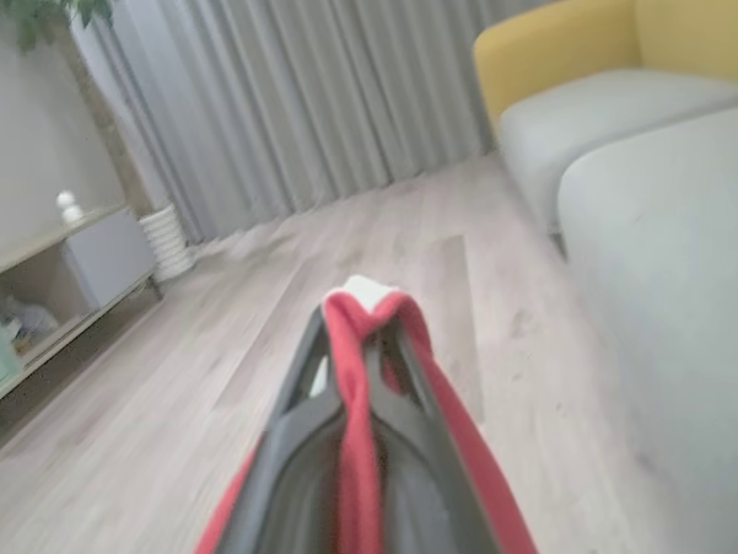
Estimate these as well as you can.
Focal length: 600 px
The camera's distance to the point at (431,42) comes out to 10.9ft.
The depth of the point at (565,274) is 5.4ft.
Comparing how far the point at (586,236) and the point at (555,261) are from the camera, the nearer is the point at (586,236).
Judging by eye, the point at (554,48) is 8.2ft from the camera.
